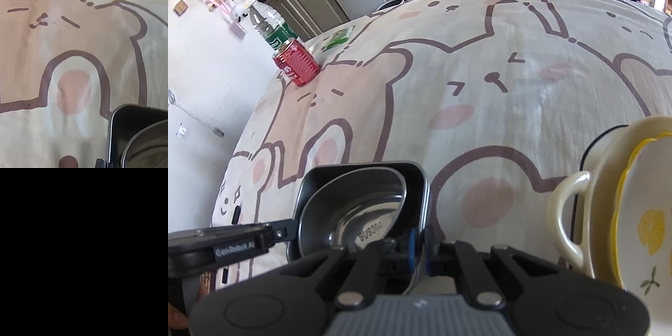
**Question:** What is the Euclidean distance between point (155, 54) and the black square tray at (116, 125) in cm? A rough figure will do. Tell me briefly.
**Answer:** distance from point (155, 54) to the black square tray at (116, 125) is roughly 16 centimeters

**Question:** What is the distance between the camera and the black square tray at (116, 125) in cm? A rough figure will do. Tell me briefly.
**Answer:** Measured from the camera, the black square tray at (116, 125) is 17 centimeters away.

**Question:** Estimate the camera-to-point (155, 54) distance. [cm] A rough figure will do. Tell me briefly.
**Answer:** The range from the camera to point (155, 54) is 29 centimeters.

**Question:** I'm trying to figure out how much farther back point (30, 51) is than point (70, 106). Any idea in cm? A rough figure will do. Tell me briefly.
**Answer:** The front-to-back separation from point (70, 106) back to point (30, 51) is 4 centimeters.

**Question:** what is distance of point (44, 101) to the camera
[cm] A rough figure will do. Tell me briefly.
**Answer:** From where the picture was taken, point (44, 101) is about 22 centimeters away.

